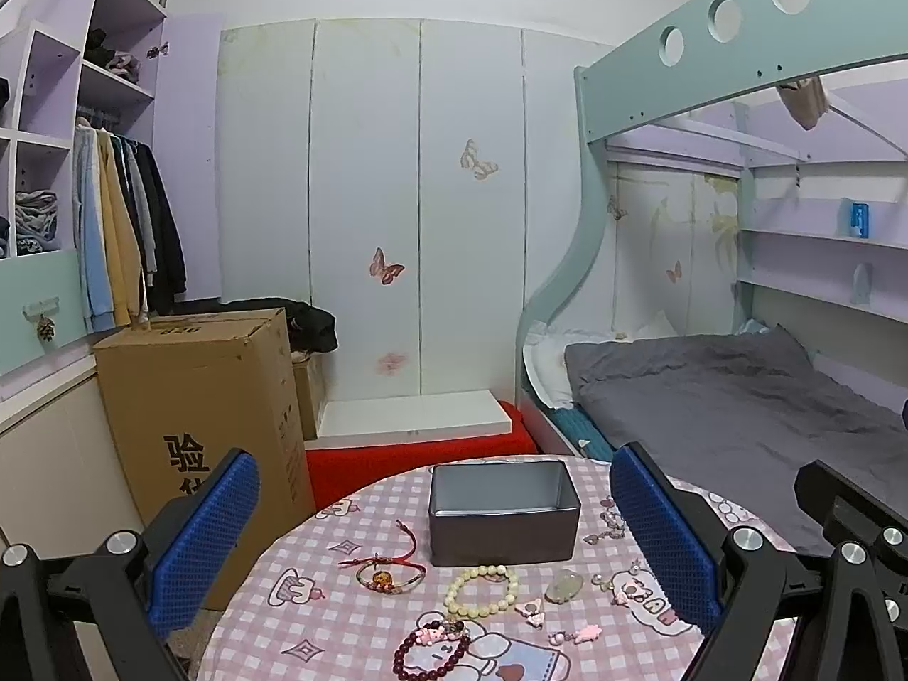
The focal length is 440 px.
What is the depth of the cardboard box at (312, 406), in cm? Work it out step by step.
Physical size: about 26.9 cm
Edge pixels: (307, 353), (316, 438)
Size in pixels = sqrt((316 - 307)^2 + (438 - 353)^2) = 85 px
Distance from the camera = focal length * physical size / size in pixels = 440 * 26.9 / 85 = 139.2 cm
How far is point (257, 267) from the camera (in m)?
1.50
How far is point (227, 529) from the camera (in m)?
0.09
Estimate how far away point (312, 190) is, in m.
1.47
